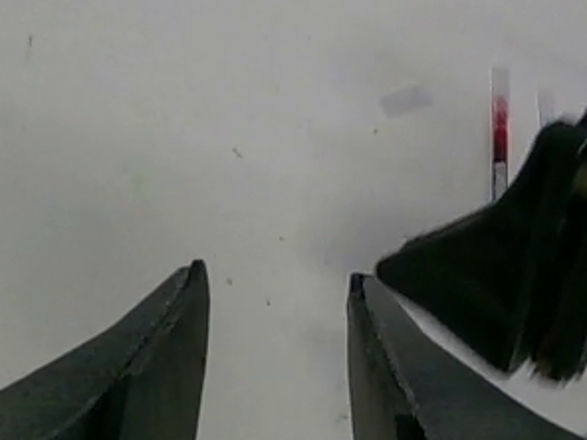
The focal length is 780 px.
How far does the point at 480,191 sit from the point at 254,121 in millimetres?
184

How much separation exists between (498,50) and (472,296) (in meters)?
0.345

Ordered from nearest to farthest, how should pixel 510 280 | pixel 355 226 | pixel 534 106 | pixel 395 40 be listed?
pixel 510 280 → pixel 355 226 → pixel 395 40 → pixel 534 106

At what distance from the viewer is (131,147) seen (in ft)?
1.371

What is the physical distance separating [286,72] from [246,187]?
0.084 m

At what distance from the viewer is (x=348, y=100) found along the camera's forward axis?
50.7cm

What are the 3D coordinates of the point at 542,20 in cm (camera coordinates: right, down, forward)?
(20.8, -16.6, 63.7)

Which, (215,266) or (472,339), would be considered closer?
(472,339)

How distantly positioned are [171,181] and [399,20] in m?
0.223

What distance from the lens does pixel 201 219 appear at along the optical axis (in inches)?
16.94

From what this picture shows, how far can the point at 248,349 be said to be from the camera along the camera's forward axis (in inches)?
16.85

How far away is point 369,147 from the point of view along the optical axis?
506 millimetres

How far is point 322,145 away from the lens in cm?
48.6

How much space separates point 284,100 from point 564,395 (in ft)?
0.948

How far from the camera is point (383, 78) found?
527 millimetres

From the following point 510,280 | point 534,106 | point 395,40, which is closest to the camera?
point 510,280

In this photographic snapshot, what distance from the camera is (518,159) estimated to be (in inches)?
22.85

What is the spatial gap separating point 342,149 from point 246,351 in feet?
0.478

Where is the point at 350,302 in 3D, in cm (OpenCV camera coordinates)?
(3.4, 4.9, 46.8)

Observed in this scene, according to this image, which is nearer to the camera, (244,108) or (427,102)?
(244,108)

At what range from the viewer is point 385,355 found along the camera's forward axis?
102mm

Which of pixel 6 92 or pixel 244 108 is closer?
pixel 6 92

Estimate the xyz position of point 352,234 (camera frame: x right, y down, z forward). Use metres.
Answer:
(0.036, 0.009, 0.482)
